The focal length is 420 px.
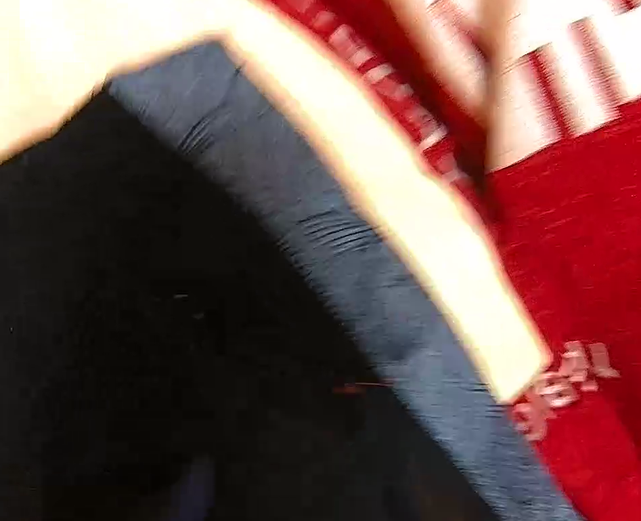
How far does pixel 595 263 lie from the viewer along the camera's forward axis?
23.0cm

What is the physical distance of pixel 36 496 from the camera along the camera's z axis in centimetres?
8.6

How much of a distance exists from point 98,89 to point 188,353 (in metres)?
0.12

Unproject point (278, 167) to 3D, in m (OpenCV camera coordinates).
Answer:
(-0.016, -0.038, 0.167)

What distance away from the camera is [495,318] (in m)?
0.22

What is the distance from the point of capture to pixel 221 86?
0.544 feet

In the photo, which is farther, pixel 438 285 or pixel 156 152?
pixel 438 285

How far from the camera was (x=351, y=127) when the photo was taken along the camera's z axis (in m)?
0.20

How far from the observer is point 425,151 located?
0.25 m

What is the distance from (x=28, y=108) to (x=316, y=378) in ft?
0.52

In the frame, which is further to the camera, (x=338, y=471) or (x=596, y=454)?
(x=596, y=454)

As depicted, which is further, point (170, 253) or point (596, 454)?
point (596, 454)

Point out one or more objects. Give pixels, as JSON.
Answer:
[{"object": "blue-grey patterned waistband", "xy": [358, 267]}]

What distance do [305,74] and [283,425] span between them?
165mm

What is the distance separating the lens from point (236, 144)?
0.16m

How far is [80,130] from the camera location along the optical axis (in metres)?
0.13

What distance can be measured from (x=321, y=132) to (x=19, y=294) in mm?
145

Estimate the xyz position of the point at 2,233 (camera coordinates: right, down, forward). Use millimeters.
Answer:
(-103, -15, 109)
